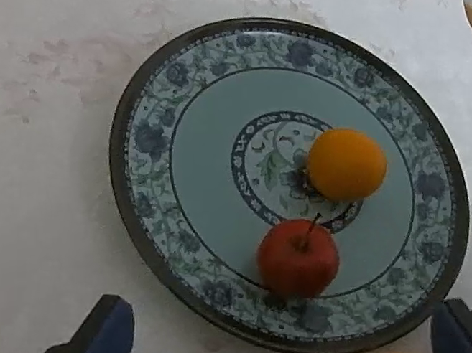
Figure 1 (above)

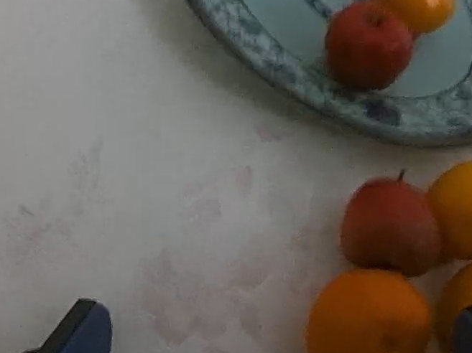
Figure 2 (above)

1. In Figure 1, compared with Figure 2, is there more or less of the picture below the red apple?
less
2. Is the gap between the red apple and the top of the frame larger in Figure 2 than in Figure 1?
no
